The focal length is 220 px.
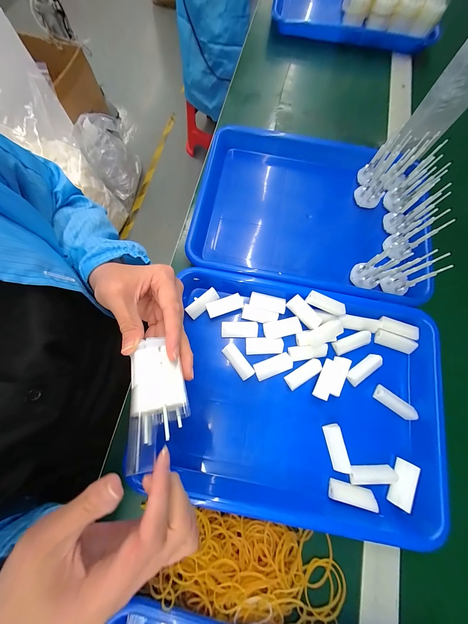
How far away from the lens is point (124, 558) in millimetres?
123

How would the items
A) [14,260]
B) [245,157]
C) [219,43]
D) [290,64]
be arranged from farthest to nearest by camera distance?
1. [219,43]
2. [290,64]
3. [245,157]
4. [14,260]

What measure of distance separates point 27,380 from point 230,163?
38.7 cm

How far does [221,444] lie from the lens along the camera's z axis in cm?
25.1

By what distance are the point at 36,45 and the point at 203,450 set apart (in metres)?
1.752

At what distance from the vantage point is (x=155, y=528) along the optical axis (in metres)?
0.131

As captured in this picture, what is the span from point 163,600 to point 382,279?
0.418 meters

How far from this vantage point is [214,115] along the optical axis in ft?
3.155

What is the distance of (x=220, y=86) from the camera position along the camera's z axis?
2.690 feet

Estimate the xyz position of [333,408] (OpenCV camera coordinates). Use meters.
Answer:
(0.120, 0.116, 0.264)

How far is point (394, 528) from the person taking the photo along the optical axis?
8.72 inches

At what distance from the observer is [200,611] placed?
0.202 meters

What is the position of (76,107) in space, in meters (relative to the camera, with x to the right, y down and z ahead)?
(-0.794, -1.030, 1.108)

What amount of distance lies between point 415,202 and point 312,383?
281mm

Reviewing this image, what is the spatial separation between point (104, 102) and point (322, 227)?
4.834 ft

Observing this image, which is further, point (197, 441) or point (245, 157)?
point (245, 157)

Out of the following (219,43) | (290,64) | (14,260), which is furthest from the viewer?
(219,43)

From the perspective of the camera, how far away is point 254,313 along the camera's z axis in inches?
11.14

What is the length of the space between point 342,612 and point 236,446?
191 millimetres

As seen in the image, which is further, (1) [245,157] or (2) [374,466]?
(1) [245,157]

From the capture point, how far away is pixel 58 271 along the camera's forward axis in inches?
7.32

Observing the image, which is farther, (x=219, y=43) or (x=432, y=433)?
(x=219, y=43)

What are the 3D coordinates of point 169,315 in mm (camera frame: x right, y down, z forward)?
(-53, 3, 181)
